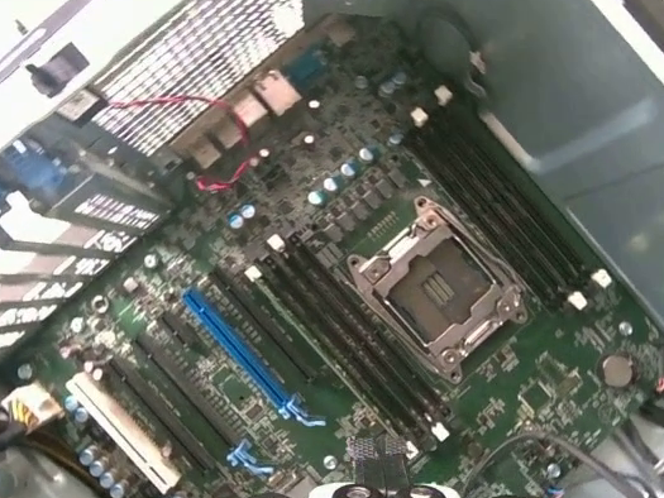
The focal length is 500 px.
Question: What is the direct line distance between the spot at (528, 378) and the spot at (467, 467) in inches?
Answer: ~3 inches

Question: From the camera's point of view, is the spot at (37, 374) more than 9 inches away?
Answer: Yes

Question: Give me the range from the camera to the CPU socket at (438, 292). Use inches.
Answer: ~12 inches

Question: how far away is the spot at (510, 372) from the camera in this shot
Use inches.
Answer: ~12 inches

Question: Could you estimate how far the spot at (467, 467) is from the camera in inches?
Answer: ~12 inches

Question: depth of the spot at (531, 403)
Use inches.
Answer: ~12 inches

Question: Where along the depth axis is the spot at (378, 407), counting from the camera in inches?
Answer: ~12 inches

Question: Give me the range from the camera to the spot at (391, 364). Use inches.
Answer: ~12 inches

